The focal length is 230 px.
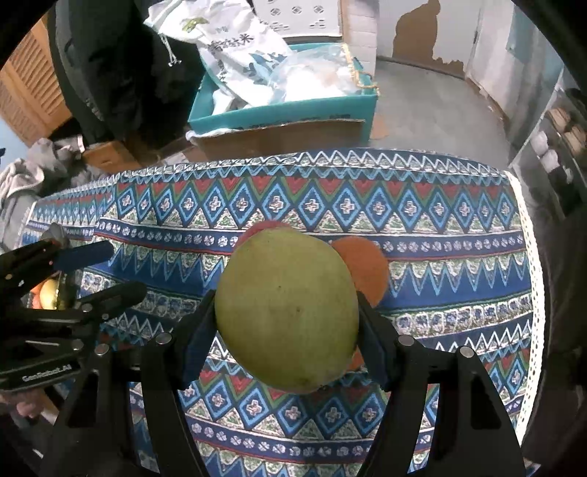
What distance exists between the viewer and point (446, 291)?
18.0cm

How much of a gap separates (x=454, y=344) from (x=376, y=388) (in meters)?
0.09

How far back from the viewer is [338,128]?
1.247ft

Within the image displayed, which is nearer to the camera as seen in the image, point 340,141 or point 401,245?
point 401,245

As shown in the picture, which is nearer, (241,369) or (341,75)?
(241,369)

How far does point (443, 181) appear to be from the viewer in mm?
206

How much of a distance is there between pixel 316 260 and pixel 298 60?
0.40 meters

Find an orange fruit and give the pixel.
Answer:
[363,267]

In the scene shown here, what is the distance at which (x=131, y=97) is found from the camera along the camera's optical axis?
0.39m

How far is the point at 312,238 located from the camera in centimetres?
10.2

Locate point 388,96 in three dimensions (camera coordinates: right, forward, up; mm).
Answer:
(490, 831, 663)

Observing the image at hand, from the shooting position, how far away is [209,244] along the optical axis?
0.23 m

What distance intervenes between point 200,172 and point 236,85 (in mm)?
257

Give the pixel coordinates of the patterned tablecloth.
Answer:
(439, 234)

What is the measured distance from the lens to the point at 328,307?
85mm

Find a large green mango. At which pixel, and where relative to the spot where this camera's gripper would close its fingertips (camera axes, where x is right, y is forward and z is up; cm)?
[288,312], offset (0.0, -4.8, 0.9)

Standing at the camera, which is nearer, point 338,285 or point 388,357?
point 388,357

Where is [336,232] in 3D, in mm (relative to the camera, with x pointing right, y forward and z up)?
(52, 221, 5)

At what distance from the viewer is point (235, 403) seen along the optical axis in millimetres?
169

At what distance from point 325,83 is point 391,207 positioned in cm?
28.8
